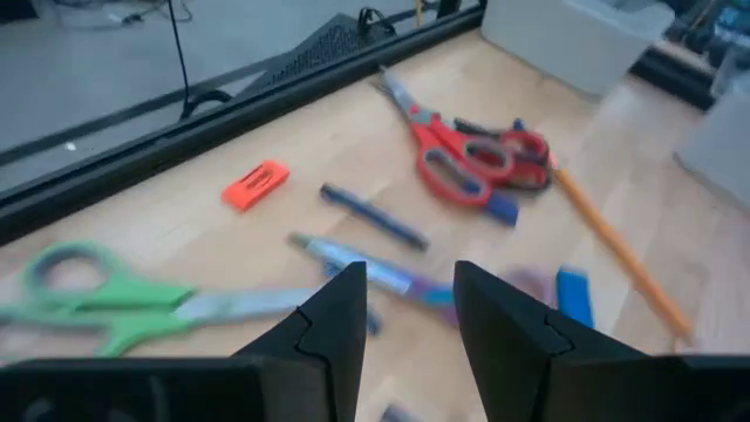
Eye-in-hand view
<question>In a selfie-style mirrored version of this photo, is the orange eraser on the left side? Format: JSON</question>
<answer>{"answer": "no"}</answer>
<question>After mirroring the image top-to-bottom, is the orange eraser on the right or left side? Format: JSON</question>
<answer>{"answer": "left"}</answer>
